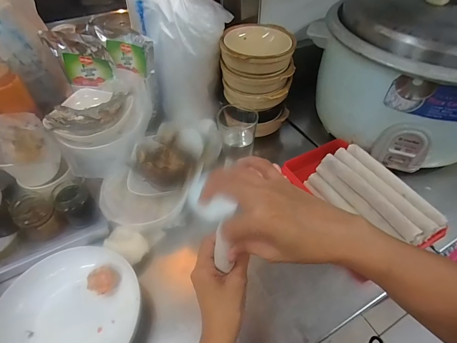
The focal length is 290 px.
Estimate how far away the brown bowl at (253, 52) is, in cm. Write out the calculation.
Endpoints: (220, 47), (295, 47)
True span ≈ 16.6 cm
Apparent span = 295 - 220 = 75 px
Distance = focal length · true span / apparent span = 290 · 16.6 / 75 = 64.2 cm
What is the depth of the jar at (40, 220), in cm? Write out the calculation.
Endpoints: (21, 195), (51, 238)
True span ≈ 10.3 cm
Apparent span = √((51 - 21)² + (238 - 195)²) = 52 px
Distance = focal length · true span / apparent span = 290 · 10.3 / 52 = 57.4 cm
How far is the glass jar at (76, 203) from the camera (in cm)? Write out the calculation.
Endpoints: (73, 180), (74, 227)
True span ≈ 9.7 cm
Apparent span = √((74 - 73)² + (227 - 180)²) = 47 px
Distance = focal length · true span / apparent span = 290 · 9.7 / 47 = 59.9 cm
